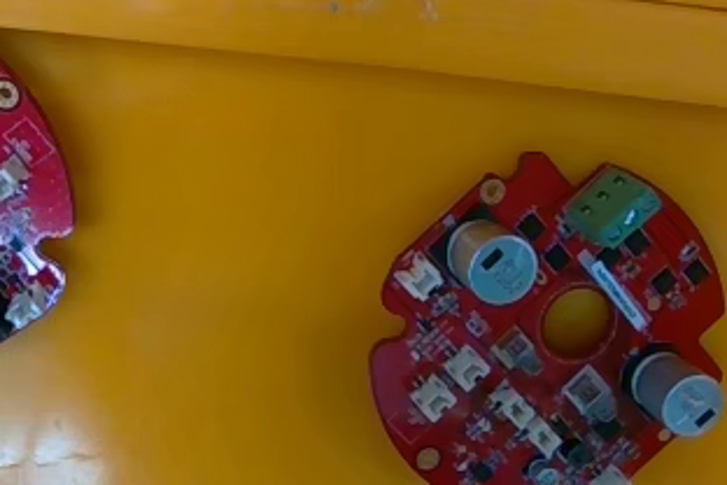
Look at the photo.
**Question:** Wider than 20 centimeters? I mean the circuit board seen at (474,402).
**Answer:** No.

